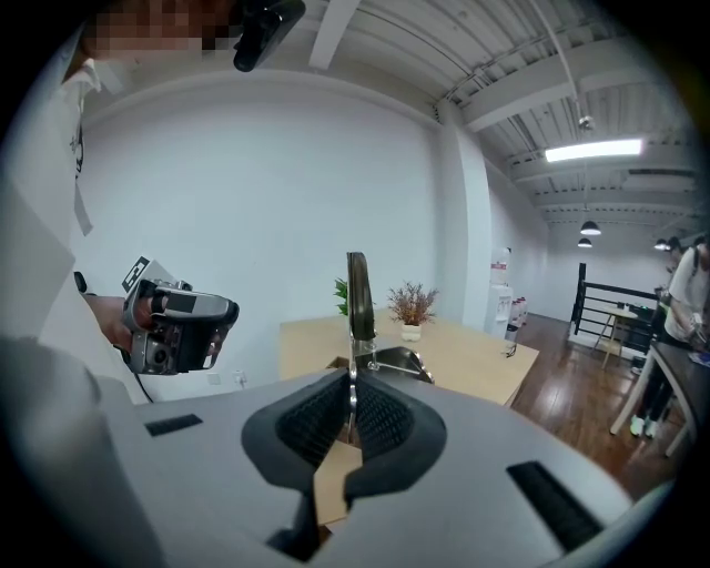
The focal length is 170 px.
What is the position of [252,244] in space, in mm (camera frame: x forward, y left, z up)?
(890, 590, 247)

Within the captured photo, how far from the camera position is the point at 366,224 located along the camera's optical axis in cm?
115.9

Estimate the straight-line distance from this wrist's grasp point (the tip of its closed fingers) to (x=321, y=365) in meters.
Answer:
0.54

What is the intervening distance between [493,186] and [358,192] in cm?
230.8

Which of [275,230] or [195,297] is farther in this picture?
[275,230]

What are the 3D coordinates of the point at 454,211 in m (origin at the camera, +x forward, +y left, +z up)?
(1.358, -0.964, 0.708)

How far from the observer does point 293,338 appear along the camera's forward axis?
80.2 cm

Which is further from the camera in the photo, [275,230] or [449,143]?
[449,143]

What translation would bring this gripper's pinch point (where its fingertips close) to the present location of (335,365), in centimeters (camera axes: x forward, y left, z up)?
(31.9, 3.7, -16.1)

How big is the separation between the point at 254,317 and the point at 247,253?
15.60 inches

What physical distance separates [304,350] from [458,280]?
143.1 centimetres

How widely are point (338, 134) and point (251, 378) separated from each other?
1856 mm

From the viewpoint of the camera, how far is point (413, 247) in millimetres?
1352

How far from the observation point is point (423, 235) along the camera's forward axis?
138.2 centimetres

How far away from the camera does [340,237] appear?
1.09 meters

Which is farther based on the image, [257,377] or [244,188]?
[257,377]

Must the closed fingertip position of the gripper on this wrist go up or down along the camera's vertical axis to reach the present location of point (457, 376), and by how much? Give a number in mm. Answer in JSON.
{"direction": "down", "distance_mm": 249}

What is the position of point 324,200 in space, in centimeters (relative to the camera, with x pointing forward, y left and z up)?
(101.8, 18.1, 56.4)

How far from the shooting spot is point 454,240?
140.0cm

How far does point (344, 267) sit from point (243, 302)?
68.6cm

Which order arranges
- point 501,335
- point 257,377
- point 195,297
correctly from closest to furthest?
1. point 195,297
2. point 257,377
3. point 501,335

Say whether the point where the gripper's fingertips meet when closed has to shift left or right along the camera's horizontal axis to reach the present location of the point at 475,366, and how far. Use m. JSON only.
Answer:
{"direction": "right", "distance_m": 0.458}

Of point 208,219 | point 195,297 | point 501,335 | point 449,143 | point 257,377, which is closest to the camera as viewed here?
point 195,297

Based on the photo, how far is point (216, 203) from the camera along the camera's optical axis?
30.24 inches

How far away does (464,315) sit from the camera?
137.9 cm

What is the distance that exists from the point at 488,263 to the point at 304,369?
1.92 meters

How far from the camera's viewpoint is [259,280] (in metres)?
0.93
